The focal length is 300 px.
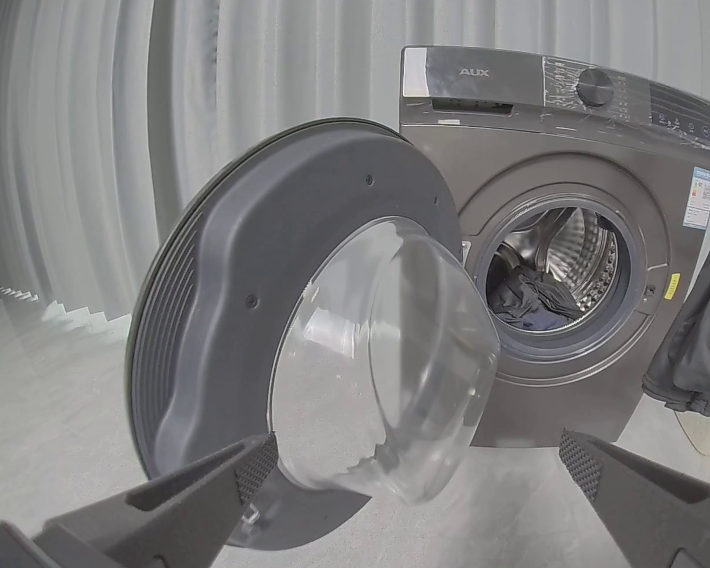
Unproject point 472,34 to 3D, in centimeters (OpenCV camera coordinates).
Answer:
(31.4, -74.7, 68.5)

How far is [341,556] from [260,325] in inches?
22.82

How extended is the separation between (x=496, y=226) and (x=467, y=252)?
0.066 metres

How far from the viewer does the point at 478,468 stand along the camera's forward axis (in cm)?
61.4

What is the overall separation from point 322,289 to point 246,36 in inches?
42.99

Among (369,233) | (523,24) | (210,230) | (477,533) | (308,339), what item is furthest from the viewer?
(523,24)

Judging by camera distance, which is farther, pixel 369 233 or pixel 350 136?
pixel 369 233

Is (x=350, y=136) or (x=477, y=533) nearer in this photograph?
(x=350, y=136)

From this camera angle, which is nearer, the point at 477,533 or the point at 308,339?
the point at 308,339

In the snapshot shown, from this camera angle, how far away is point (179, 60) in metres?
0.857

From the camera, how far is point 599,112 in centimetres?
31.5

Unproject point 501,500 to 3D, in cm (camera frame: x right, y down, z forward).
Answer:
(30.2, 48.6, 52.4)

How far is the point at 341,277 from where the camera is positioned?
0.742ft

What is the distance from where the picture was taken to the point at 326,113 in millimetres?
927

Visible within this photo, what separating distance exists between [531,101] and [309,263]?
0.398 m

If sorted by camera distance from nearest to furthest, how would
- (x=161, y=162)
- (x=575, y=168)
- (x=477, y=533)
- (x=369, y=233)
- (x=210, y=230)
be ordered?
(x=210, y=230)
(x=369, y=233)
(x=575, y=168)
(x=477, y=533)
(x=161, y=162)

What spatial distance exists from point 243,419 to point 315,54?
105.2cm

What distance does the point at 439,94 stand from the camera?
0.380 metres

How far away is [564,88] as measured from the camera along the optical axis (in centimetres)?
32.5

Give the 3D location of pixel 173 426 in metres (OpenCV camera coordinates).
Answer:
(-0.107, 0.080, 0.155)

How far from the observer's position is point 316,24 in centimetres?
79.0

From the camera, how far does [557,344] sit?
1.702 feet
